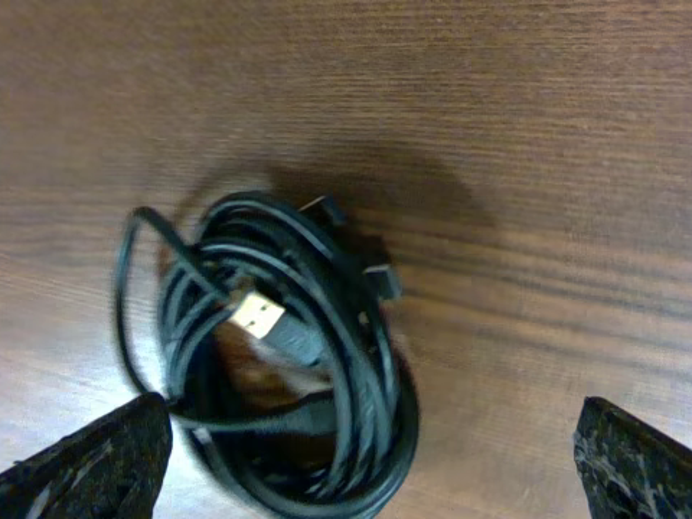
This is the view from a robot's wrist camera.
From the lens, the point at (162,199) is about 20.7 cm away.
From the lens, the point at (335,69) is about 16.4 cm away.
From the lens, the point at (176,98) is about 19.5 cm away.
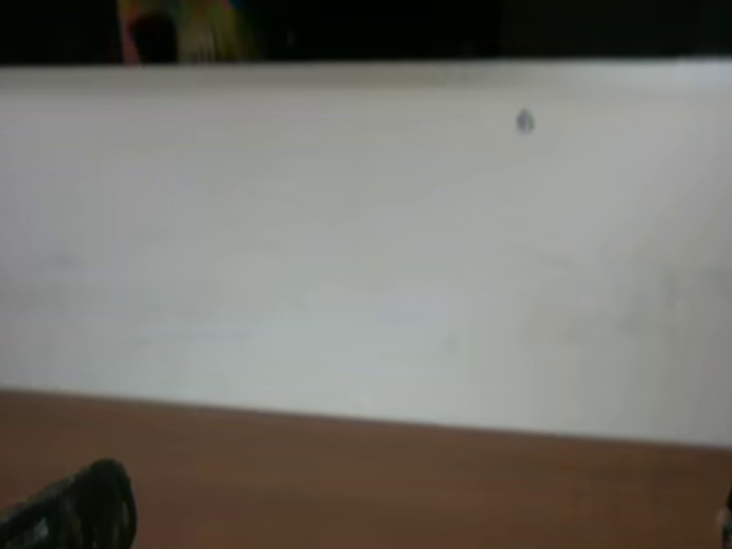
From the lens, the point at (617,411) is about 62.7 cm away.
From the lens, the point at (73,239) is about 74.4 cm away.
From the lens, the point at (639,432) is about 62.6 cm away.
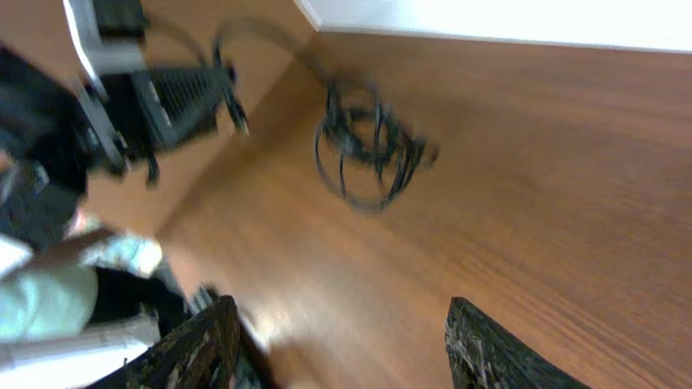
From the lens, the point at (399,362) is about 48.0 cm away.
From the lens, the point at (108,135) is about 26.5 cm away.
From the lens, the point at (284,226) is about 73.6 cm away.
